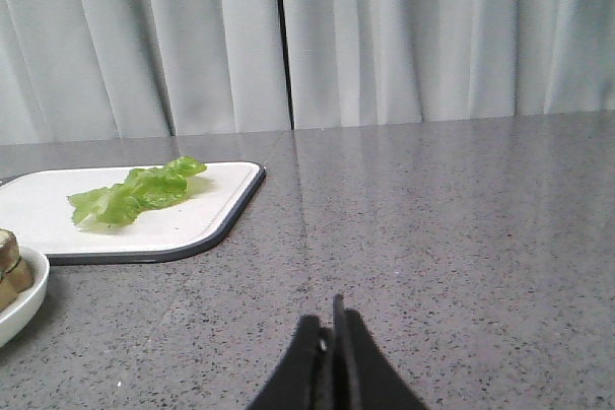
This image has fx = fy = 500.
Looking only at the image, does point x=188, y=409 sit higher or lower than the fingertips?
lower
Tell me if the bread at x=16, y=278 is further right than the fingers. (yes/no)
no
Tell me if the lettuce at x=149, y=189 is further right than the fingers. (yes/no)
no
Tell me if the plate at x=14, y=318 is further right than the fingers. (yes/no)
no
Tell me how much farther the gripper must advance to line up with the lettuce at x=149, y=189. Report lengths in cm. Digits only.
36.9
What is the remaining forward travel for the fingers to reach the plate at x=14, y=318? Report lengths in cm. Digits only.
15.1
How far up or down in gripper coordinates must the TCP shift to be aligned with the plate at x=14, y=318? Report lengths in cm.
8.6 down
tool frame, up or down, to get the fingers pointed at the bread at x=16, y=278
down
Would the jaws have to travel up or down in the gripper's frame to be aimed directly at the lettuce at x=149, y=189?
down
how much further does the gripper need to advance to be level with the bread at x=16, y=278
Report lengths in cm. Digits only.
20.7
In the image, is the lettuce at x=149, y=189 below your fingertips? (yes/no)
no
